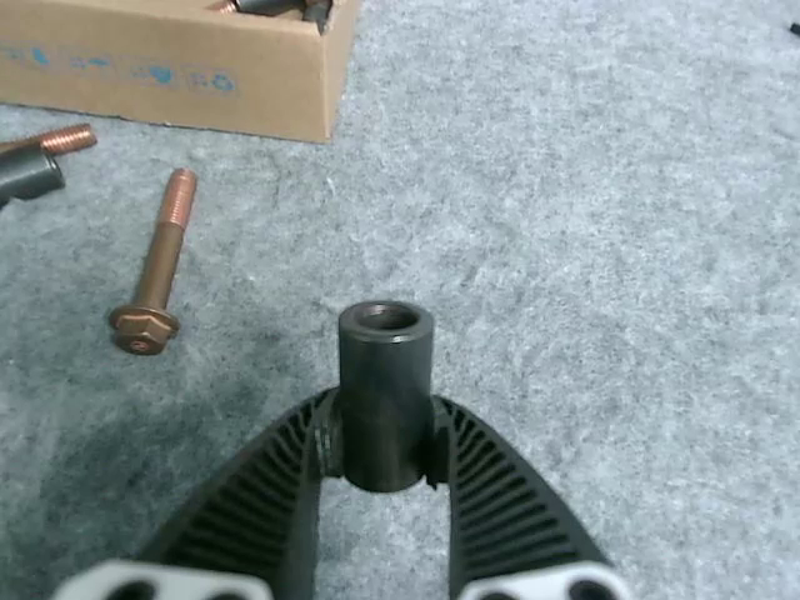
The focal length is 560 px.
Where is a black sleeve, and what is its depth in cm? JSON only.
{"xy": [385, 376], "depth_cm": 11.2}
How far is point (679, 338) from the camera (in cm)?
19.7
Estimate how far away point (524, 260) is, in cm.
20.9
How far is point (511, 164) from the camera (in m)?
0.23
